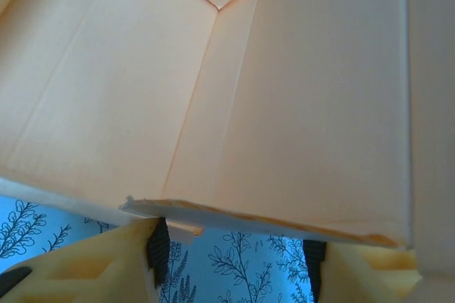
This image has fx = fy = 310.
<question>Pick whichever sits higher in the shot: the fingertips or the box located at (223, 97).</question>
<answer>The box located at (223, 97).</answer>
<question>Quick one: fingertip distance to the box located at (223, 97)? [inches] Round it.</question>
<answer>3in.</answer>
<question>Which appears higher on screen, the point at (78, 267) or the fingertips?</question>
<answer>The fingertips.</answer>
